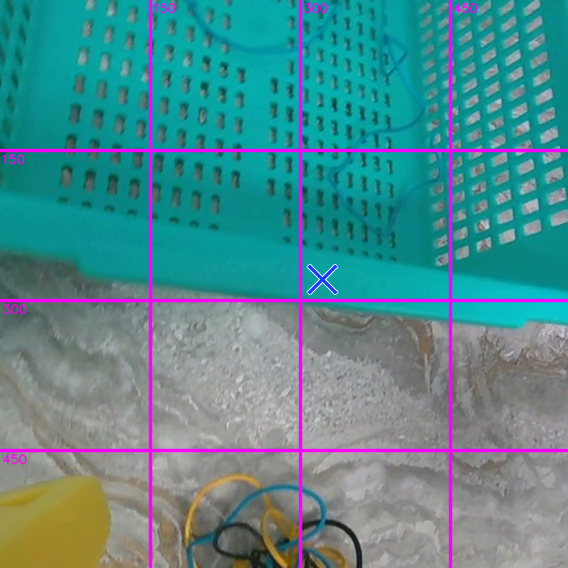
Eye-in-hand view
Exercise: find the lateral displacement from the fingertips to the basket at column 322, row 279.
left by 0.011 m
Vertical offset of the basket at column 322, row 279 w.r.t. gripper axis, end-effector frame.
up by 0.018 m
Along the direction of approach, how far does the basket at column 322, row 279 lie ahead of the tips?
0.065 m
